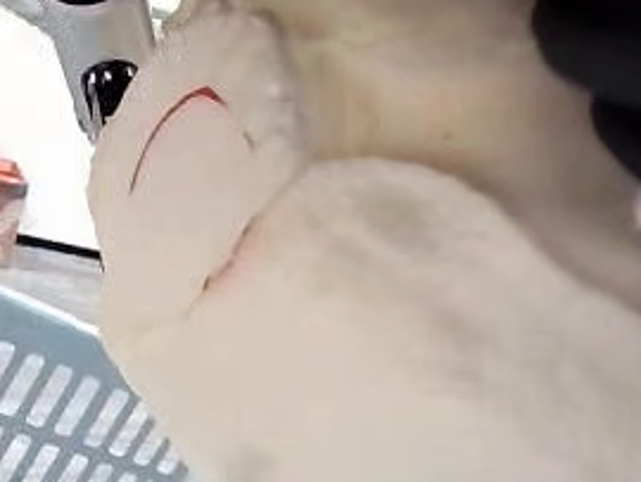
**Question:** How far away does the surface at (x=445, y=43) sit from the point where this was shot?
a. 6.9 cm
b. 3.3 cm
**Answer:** a. 6.9 cm

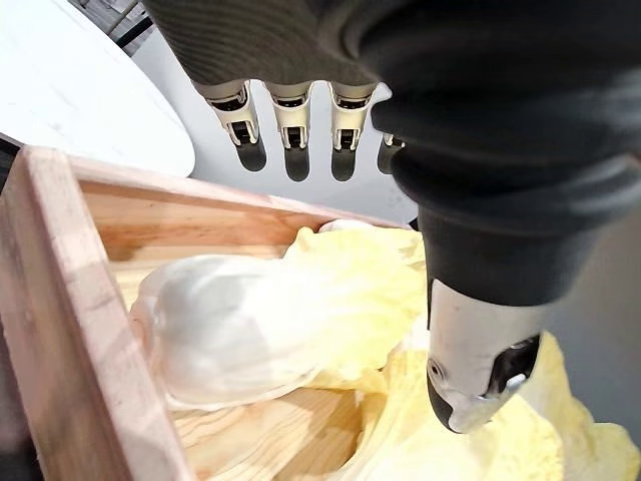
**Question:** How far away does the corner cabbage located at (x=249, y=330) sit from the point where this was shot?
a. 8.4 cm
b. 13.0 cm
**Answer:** b. 13.0 cm

